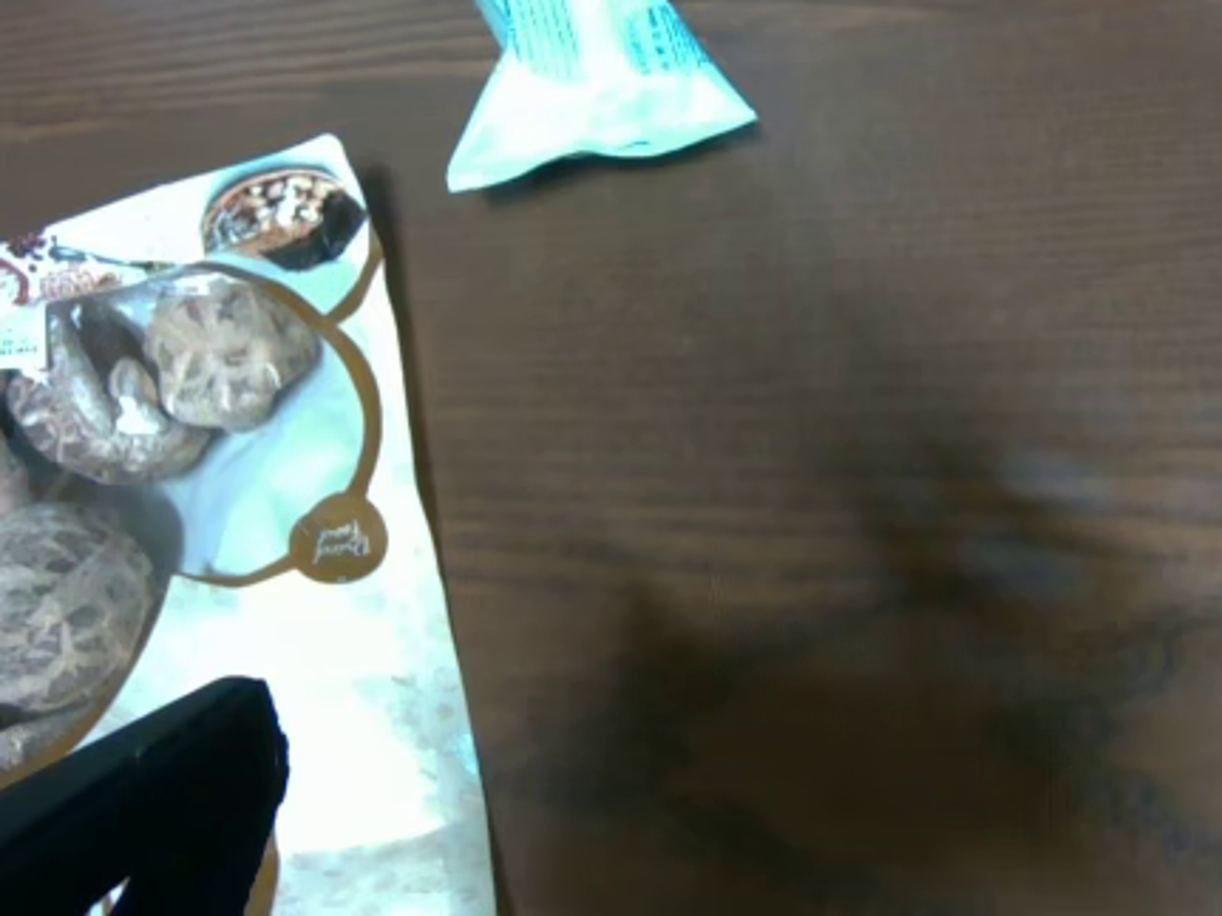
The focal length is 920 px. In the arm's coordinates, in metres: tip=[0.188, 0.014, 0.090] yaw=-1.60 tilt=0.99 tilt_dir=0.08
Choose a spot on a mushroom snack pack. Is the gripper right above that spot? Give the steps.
Mushroom snack pack: pixel (106, 389)
Spot straight below the gripper: (796, 831)
Error right in the image: about -0.161 m
Error up in the image: about 0.095 m
Image right, in the arm's axes = (cos(yaw), sin(yaw)) = (cos(-1.60), sin(-1.60)) = (-0.029, -1.000)
Image up, in the arm's axes = (-sin(yaw), cos(yaw)) = (1.000, -0.029)
Move = error right * image right + error up * image up = -0.161 * (-0.029, -1.000) + 0.095 * (1.000, -0.029) = (0.100, 0.158) m
Goal = tip + move = (0.188, 0.014) + (0.100, 0.158) = (0.288, 0.172) m
Distance to move = sqrt(0.100^2 + 0.158^2) = 0.187 m
Lined up (within 0.02 m)? 0.187 >= 0.02, so no
